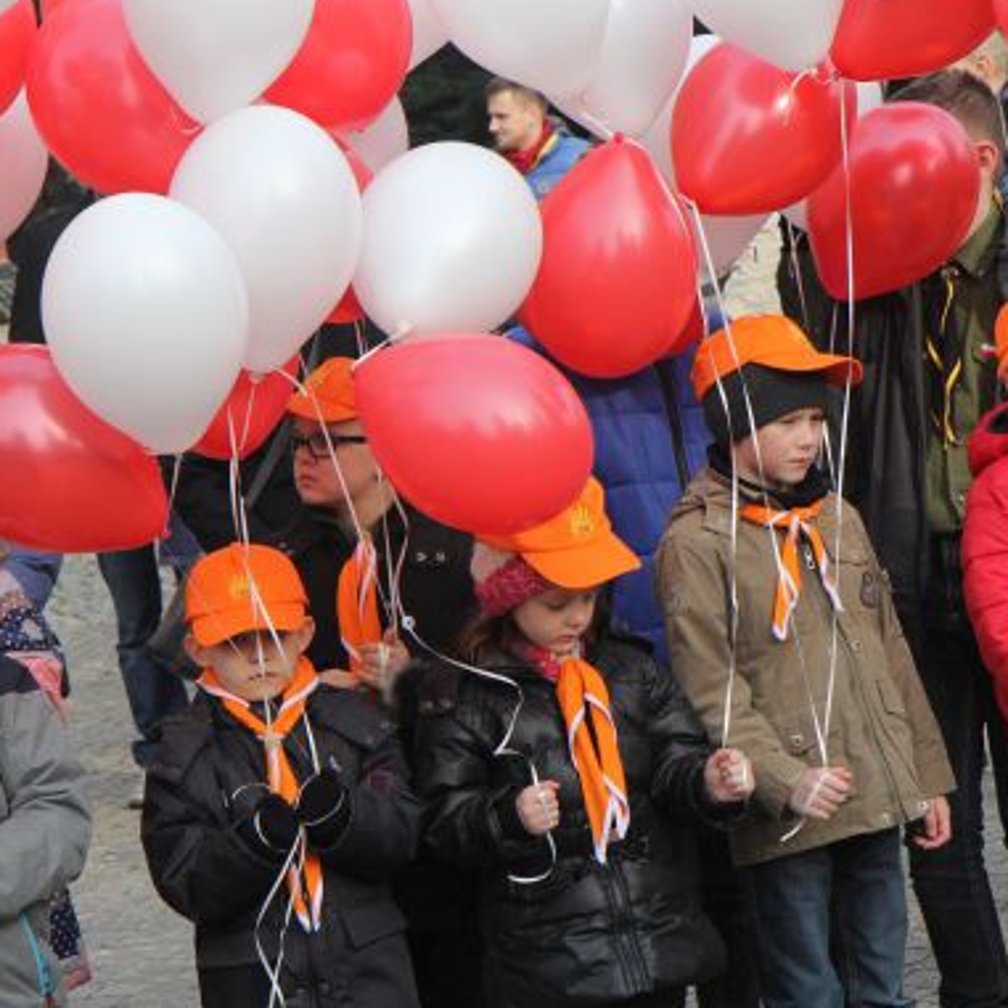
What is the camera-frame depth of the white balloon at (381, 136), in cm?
554.3
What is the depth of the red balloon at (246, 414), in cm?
505.1
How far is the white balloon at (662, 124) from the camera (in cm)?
544.5
